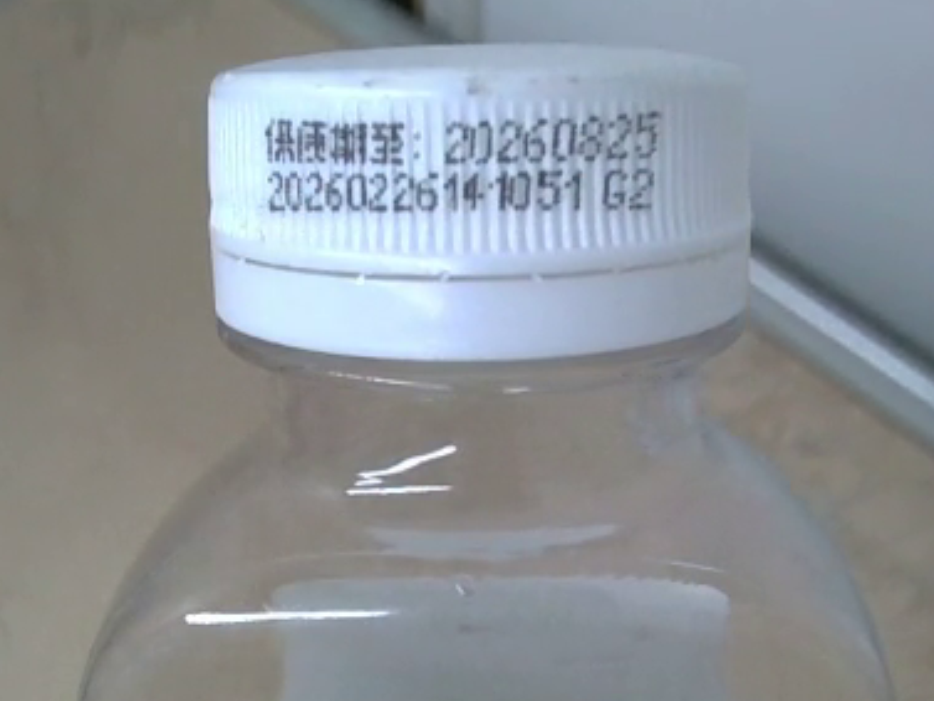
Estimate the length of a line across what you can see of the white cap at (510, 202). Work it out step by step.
Physical size ~ 3.7 cm
Edge pixels: (212, 210), (747, 196)
Size in the image = sqrt((747 - 212)**2 + (210 - 196)**2) = 535 px
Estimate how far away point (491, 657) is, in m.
0.066
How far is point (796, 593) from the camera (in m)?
0.070
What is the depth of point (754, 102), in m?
0.596
